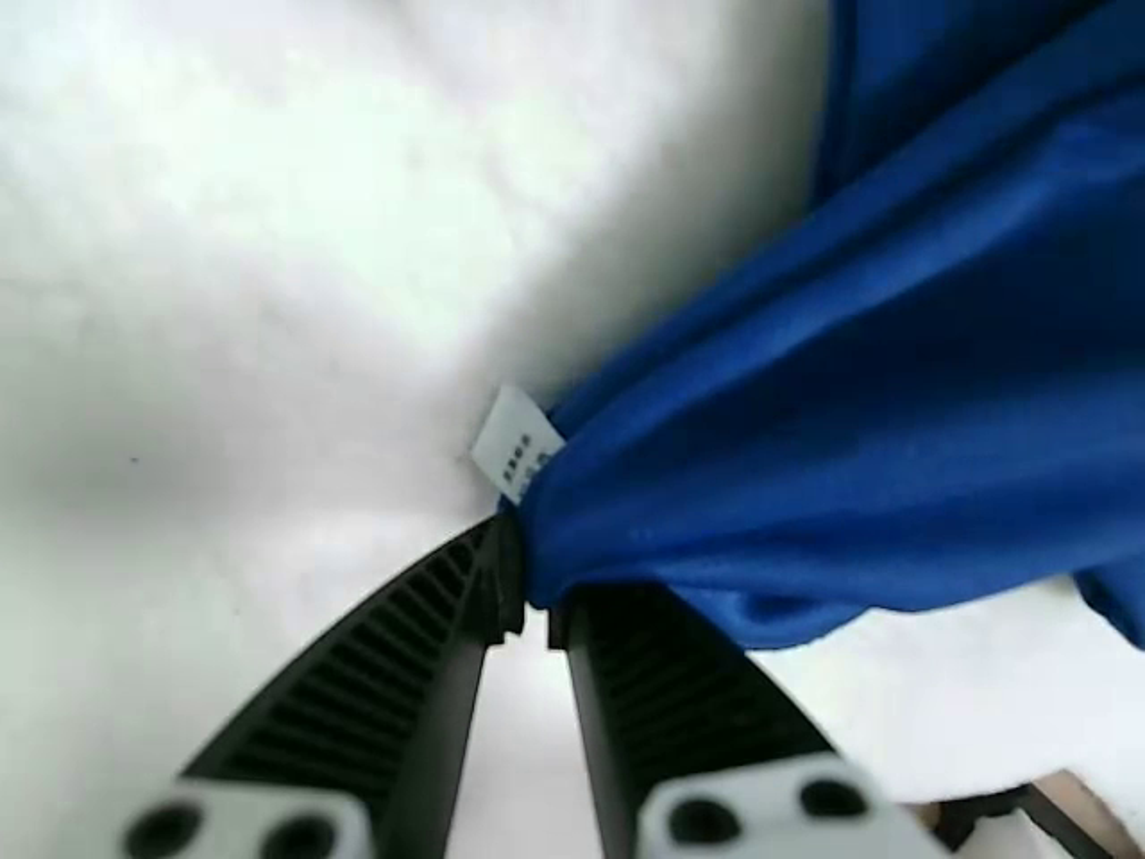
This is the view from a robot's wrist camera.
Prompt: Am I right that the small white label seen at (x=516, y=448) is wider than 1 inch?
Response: Nope

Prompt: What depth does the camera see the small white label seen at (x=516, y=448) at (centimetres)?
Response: 11.8 centimetres

